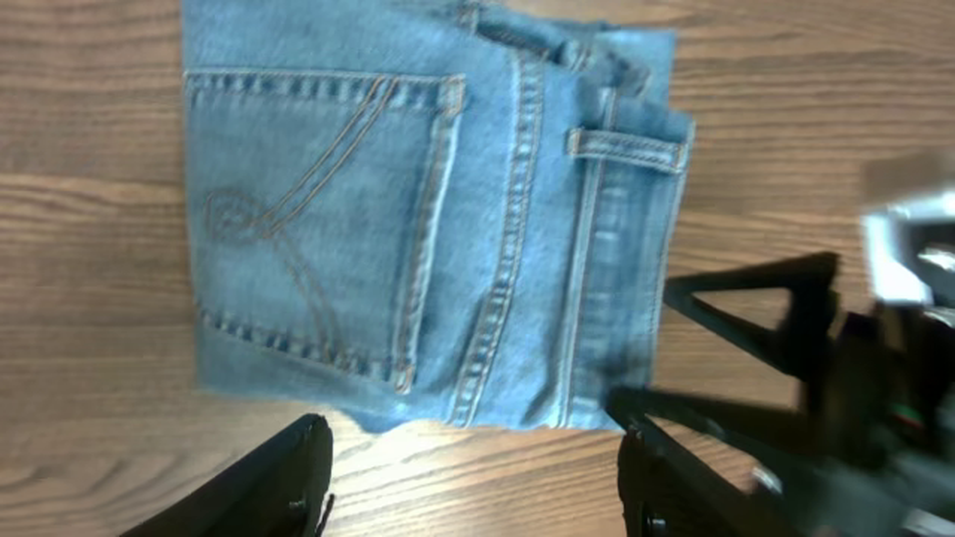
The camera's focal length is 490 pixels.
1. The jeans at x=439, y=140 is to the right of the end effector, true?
No.
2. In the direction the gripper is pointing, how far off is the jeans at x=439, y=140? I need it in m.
About 0.149 m.
